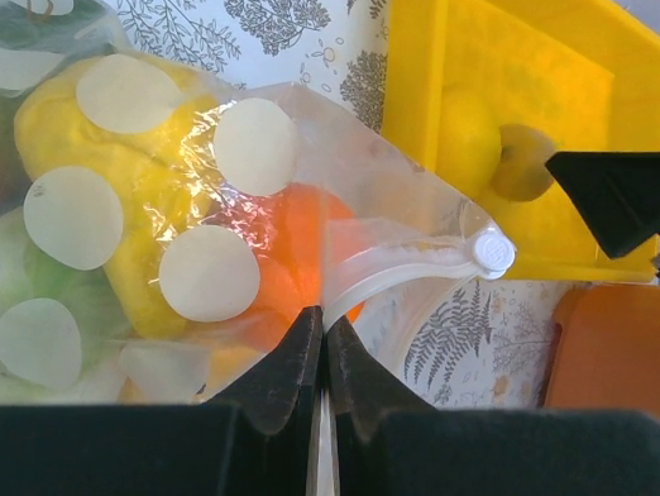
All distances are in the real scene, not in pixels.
[request] Tell me the distance between the spot at pixel 302,367 and the spot at pixel 453,176. No need to be exact. Don't use digits.
[reply] Twenty-six centimetres
[request] Which is the closer of the two, the spot at pixel 659,394 or the spot at pixel 248,280?
[reply] The spot at pixel 248,280
[request] In this picture, how far from the camera is the spot at pixel 301,15? No need to be exact. Don't use digits.
[reply] Thirty-two centimetres
[request] The spot at pixel 519,33 nearer to the lens than the spot at pixel 302,367?
[reply] No
[request] Tell me how far into the scene the spot at pixel 453,176 sits, measured from the camera. No need to be exact. Don't use digits.
[reply] Thirty-three centimetres
[request] How distant is the spot at pixel 481,180 from the spot at pixel 248,280? No need to be exact. Don't use digits.
[reply] Twenty-three centimetres
